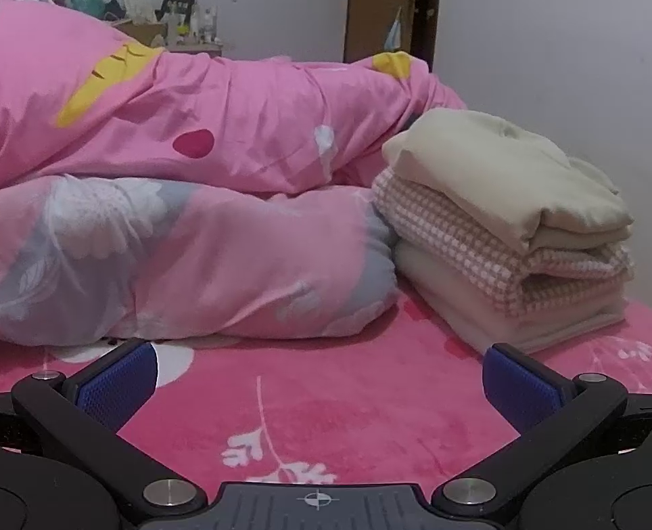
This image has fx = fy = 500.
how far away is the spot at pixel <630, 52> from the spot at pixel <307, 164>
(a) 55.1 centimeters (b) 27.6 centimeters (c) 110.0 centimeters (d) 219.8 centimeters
(c)
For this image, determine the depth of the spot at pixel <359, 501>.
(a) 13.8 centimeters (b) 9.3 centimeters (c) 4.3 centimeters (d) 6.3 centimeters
(d)
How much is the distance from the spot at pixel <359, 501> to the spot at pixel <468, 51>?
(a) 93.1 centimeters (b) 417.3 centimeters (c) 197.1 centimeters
(c)
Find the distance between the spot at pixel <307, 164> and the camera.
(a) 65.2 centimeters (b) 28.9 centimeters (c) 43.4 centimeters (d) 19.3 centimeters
(a)
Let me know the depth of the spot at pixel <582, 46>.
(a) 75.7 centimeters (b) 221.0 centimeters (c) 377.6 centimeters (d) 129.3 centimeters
(d)
